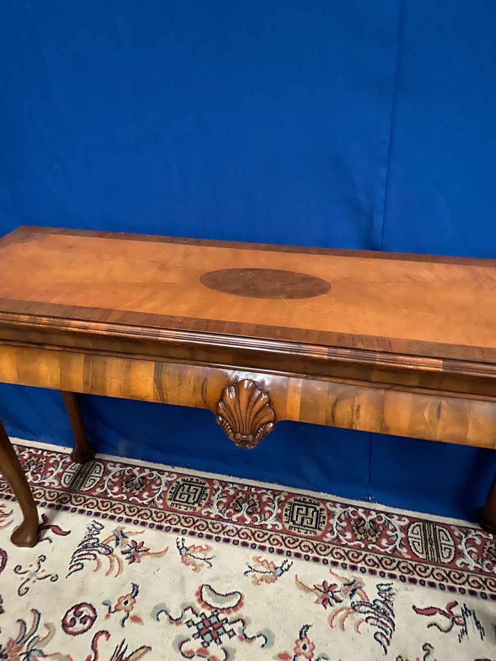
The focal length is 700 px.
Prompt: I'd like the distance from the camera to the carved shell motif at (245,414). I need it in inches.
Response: 60.5 in

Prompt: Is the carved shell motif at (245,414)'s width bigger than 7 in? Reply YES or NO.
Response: NO

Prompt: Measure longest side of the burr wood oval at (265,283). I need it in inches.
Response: 12.5 in

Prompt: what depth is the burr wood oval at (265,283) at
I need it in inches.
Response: 67.0 in

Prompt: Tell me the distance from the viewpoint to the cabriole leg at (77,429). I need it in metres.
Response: 2.331 m

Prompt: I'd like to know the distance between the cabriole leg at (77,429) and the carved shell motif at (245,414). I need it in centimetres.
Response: 98.6 cm

